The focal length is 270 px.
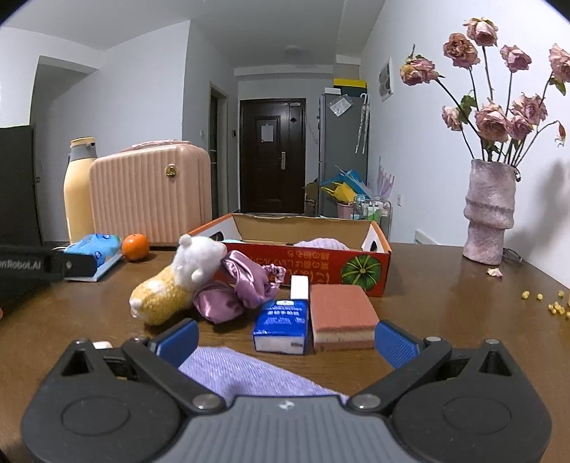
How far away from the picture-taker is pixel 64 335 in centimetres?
24.8

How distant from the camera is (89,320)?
0.289 metres

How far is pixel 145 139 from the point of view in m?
2.606

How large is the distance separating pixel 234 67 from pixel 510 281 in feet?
16.065

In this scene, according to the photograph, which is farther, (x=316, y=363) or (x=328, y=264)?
(x=328, y=264)

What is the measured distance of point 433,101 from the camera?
1.191 m

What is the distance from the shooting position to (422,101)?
134.3cm

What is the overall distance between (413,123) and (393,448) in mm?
1848

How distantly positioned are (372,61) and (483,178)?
8.763 ft

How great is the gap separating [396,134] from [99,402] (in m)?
2.201

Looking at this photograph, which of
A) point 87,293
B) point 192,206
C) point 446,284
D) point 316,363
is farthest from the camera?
point 192,206

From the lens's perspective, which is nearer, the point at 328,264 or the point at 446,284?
the point at 328,264

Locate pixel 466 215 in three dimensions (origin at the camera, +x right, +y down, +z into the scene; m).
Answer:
(0.435, -0.048, 0.551)

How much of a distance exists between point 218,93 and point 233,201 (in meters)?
1.840

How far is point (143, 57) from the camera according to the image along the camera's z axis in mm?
2367

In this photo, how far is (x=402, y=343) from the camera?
0.099 metres

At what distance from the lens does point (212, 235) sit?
520 millimetres

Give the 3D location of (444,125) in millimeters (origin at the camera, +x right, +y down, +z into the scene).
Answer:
(776, -541, 1097)

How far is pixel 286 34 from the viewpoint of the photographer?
112.98 inches

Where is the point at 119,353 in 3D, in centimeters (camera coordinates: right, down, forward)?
(-5.8, 4.1, 7.4)

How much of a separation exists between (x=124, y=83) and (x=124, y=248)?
10.137 ft

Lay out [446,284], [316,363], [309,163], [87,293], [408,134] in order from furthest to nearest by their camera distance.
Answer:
[309,163]
[408,134]
[446,284]
[87,293]
[316,363]
